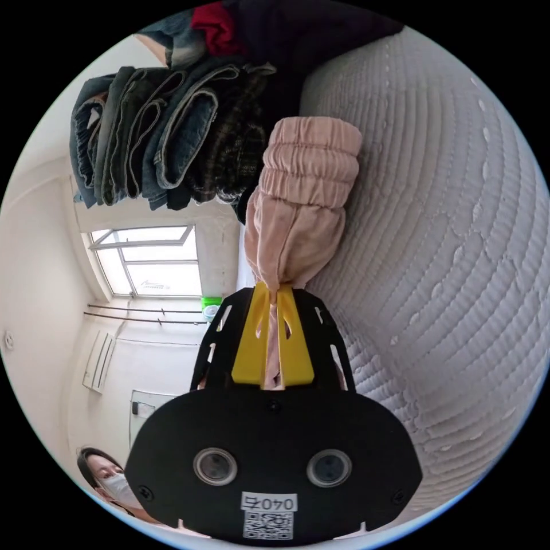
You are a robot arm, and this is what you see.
Q1. For this image, determine the depth of the point at (x=196, y=192). Use m.
A1. approx. 0.24 metres

Q2. For this image, determine the depth of the point at (x=152, y=234). Use m.
A2. approx. 1.67 metres

Q3. For this image, determine the depth of the point at (x=316, y=356). Use m.
A3. approx. 0.07 metres

